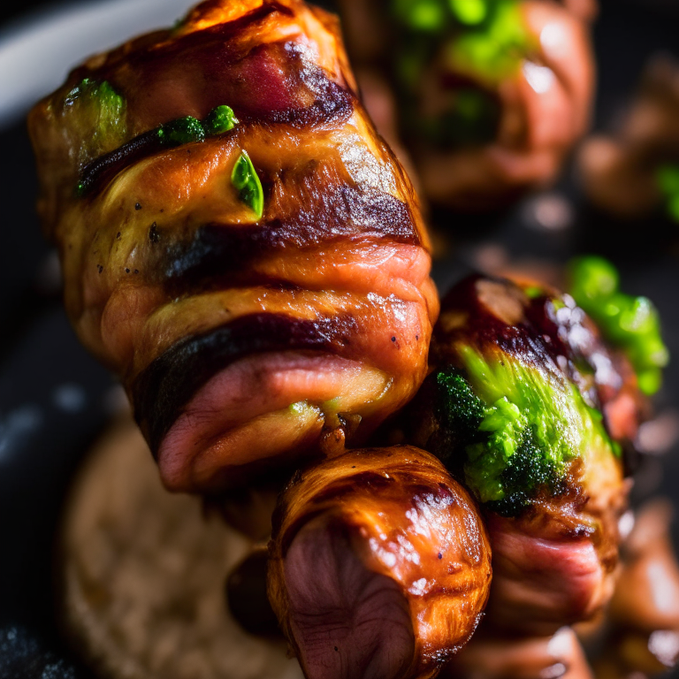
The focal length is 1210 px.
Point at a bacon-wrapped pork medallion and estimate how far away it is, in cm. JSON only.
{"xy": [532, 443], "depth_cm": 16.8}
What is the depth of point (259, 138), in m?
0.160
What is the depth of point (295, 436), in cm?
16.3
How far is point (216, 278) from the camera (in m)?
0.156
